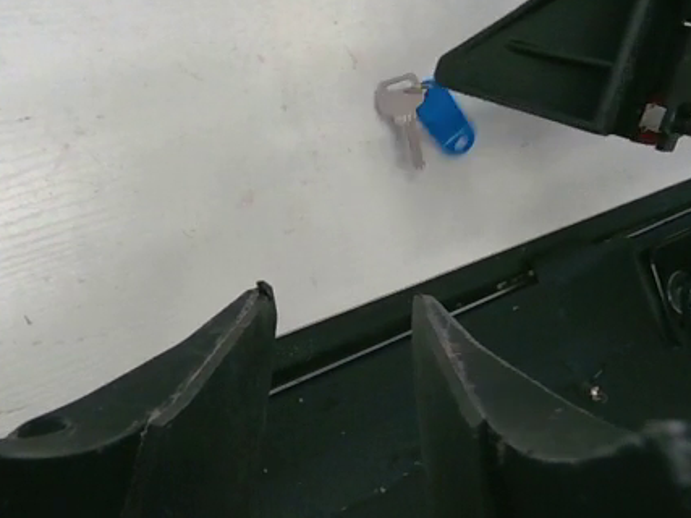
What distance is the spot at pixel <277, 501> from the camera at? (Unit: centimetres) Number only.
29.6

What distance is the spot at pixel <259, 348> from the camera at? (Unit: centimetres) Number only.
13.3

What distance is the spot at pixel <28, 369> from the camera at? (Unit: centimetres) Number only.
25.8

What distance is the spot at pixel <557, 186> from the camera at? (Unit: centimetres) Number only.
39.7

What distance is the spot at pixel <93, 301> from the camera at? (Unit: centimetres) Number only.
27.1

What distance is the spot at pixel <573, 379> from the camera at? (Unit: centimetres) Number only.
38.1

